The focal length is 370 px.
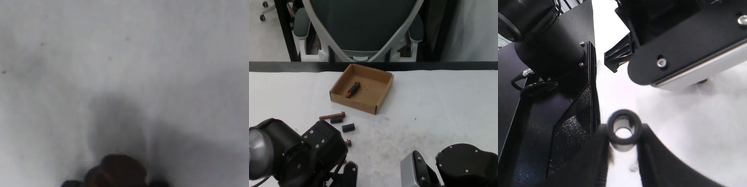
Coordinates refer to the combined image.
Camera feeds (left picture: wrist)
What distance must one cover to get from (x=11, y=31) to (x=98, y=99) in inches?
1.21

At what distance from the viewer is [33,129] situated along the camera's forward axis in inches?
4.48

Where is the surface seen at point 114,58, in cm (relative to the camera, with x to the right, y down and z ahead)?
(-0.3, -1.0, 10.2)

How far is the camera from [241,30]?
0.096m

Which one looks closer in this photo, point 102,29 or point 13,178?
point 102,29

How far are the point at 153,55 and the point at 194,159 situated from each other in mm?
34

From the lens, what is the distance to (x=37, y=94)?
0.109 metres

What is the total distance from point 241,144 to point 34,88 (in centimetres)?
6.3

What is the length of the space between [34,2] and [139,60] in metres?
0.032

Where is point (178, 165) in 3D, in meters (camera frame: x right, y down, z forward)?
(0.016, 0.022, 0.112)

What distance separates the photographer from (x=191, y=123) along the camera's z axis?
0.107 m

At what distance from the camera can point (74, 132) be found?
11.2 cm

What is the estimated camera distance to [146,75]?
103 millimetres

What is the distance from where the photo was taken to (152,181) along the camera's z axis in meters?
0.114

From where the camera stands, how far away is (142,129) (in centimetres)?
10.9

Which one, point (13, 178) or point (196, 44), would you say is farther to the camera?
point (13, 178)

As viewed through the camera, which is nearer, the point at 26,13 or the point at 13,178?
the point at 26,13

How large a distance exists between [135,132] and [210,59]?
0.030 meters

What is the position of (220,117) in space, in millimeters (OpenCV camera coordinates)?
(27, 7, 105)

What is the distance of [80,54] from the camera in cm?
10.3

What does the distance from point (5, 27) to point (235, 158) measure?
7.6 centimetres
